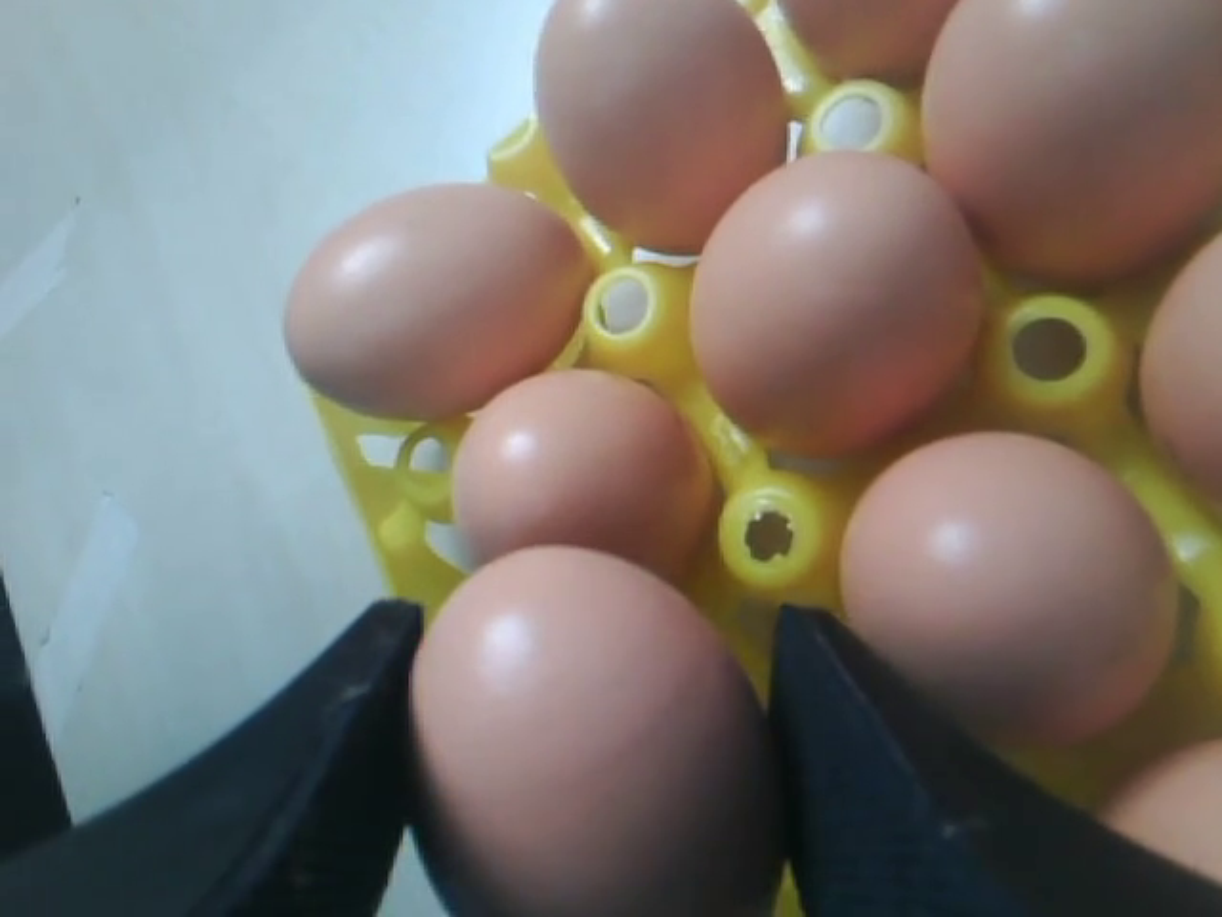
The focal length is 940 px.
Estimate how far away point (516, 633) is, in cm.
9.7
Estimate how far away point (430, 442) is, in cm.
18.3
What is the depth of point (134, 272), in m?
0.298
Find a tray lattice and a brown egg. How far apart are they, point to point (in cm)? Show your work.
Tray lattice: at (774, 533), depth ≈ 14.7 cm
Brown egg: at (590, 744), depth ≈ 9.1 cm
Gap across the image ≈ 3.1 cm
Depth gap = 14.7 - 9.1 = 5.6 cm
Total distance = √(gap across the image² + depth gap²) = √(3.1² + 5.6²) = 6.4 cm
